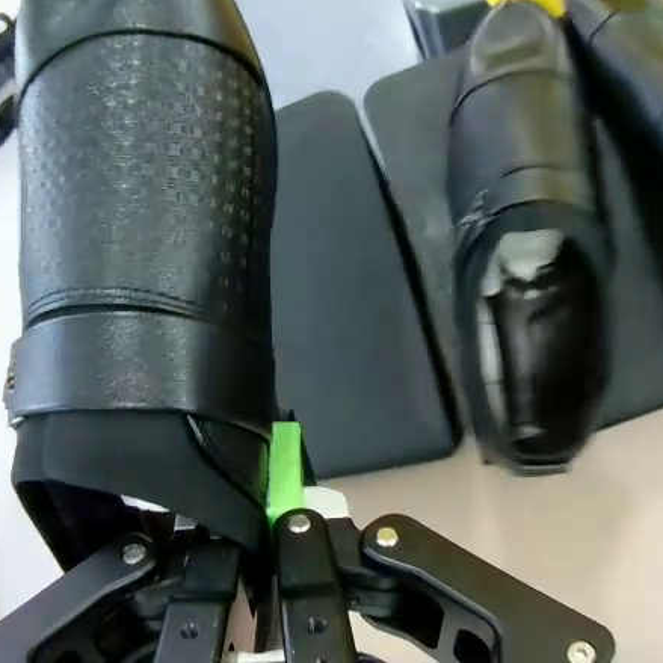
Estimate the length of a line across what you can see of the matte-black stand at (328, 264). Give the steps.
True size ≈ 24.8 cm
Endpoints: (288, 108), (380, 466)
Size in the image = √((380 − 288)² + (466 − 108)²) = 370 px
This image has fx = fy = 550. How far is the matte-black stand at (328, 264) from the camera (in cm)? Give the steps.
Depth = focal length × true size / size in the image = 550 × 24.8 / 370 = 36.9 cm
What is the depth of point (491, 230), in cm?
22.5
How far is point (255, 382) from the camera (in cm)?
11.3
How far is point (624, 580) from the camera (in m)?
0.287
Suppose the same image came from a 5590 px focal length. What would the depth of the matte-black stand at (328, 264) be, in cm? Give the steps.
Depth = focal length × true size / size in the image = 5590 × 24.8 / 370 = 374.7 cm
